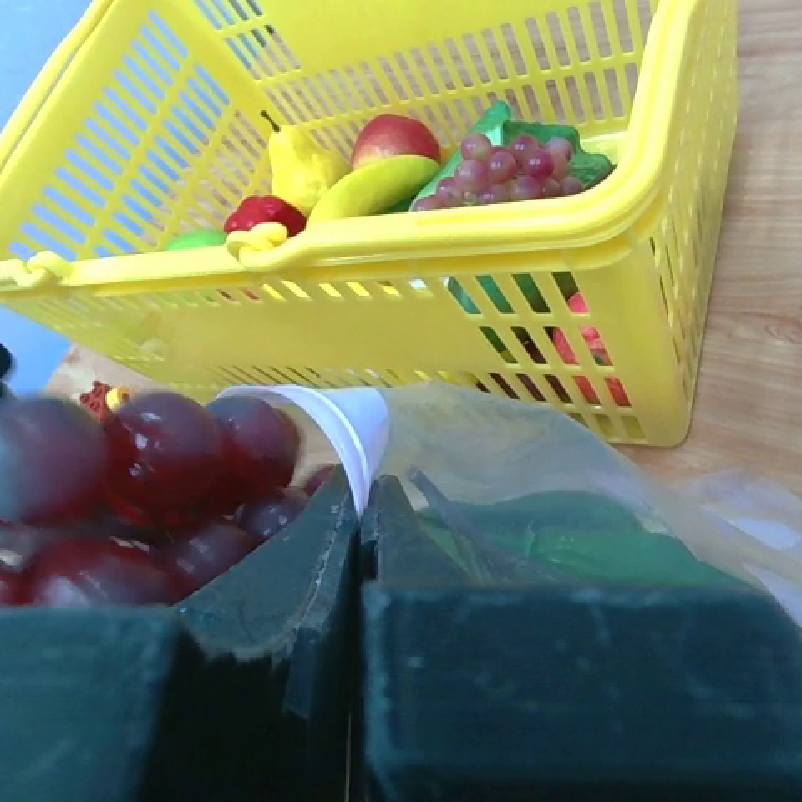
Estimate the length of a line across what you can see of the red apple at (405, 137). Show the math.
True size ≈ 6.4 cm
Opposite edges: (354, 143), (434, 135)
Size in pixels = √((434 - 354)² + (143 - 135)²) = 80 px
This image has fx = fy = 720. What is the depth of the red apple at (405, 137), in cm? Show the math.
Depth = focal length × true size / size in pixels = 720 × 6.4 / 80 = 57.6 cm
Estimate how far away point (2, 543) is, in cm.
12.5
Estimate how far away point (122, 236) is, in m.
0.54
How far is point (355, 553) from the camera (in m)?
0.10
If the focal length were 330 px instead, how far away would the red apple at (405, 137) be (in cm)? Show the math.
Depth = focal length × true size / size in pixels = 330 × 6.4 / 80 = 26.4 cm
